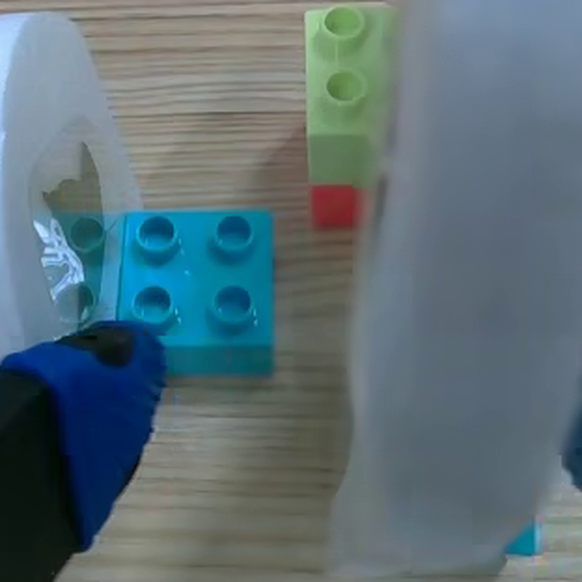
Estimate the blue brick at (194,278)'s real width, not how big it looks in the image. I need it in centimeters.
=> 3.1 centimeters.
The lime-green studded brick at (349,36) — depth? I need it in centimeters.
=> 14.3 centimeters.
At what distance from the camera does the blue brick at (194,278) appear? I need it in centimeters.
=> 15.1 centimeters.
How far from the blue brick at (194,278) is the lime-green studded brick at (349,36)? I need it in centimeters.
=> 5.7 centimeters.
